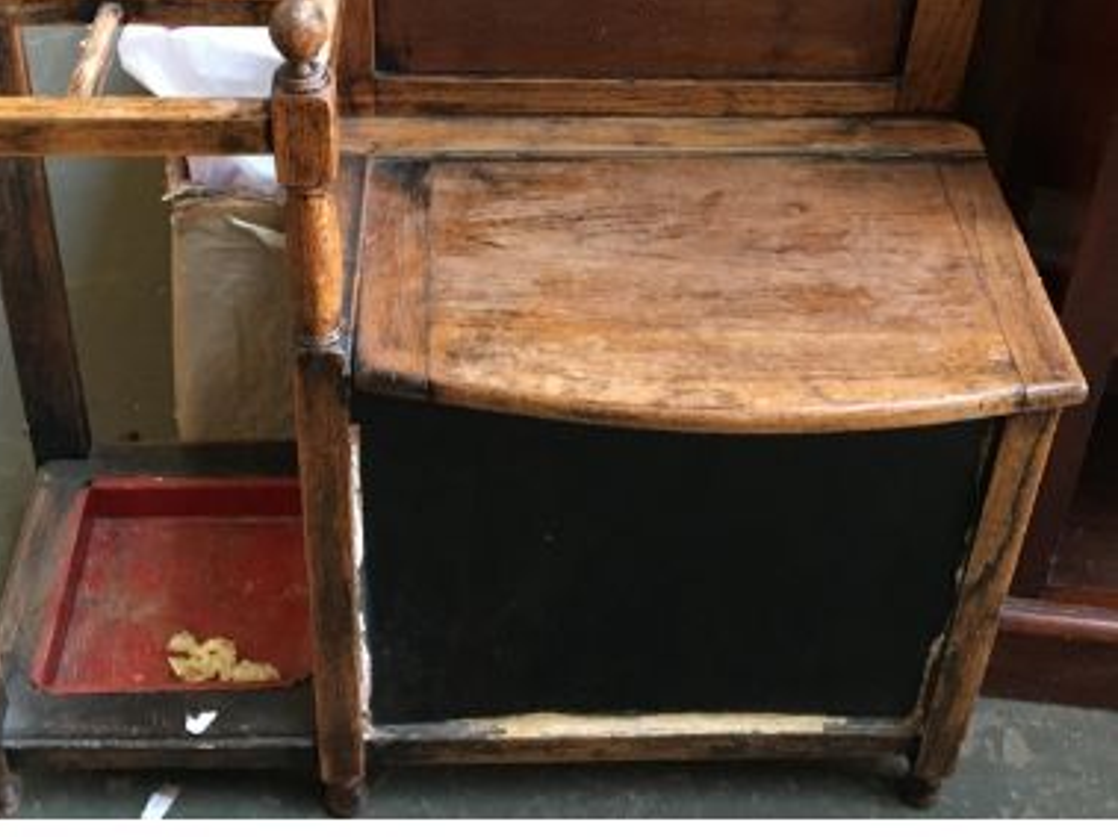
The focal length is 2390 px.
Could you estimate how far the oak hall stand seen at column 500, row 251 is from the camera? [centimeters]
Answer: approximately 182.1 cm
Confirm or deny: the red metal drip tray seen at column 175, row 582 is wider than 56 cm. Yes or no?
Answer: no
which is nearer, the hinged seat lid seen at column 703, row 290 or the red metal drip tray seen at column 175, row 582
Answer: the hinged seat lid
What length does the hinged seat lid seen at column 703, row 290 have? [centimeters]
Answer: approximately 51.1 cm
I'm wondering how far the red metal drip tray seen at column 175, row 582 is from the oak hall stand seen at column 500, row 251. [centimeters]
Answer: approximately 50.6 cm
